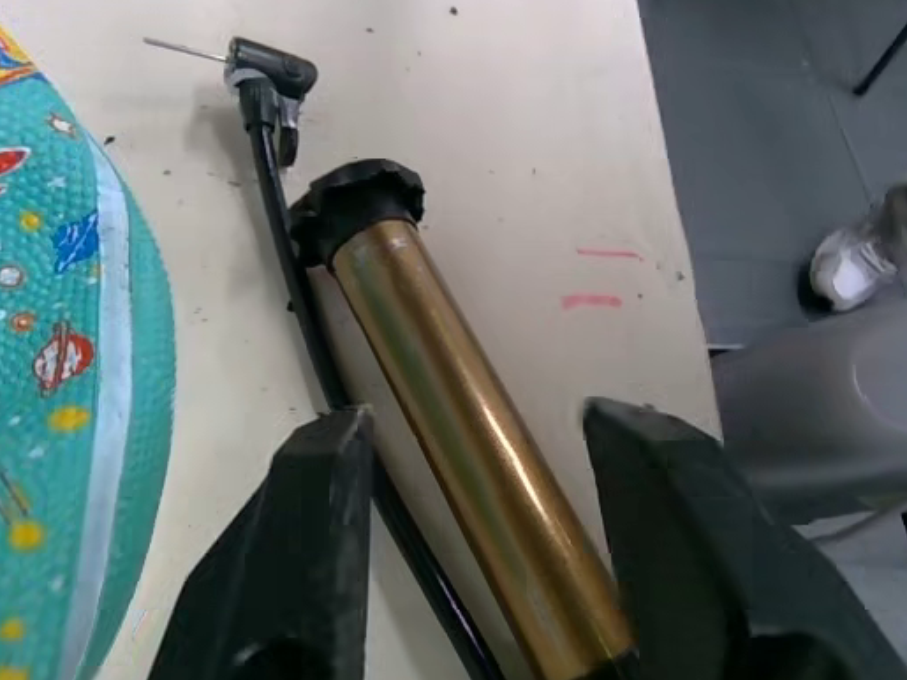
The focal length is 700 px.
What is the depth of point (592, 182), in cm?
25.1
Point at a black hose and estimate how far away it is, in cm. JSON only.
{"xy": [259, 99], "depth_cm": 23.6}
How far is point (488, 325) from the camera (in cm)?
22.0
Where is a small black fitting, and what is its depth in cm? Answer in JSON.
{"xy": [365, 192], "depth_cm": 20.2}
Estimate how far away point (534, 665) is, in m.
0.17
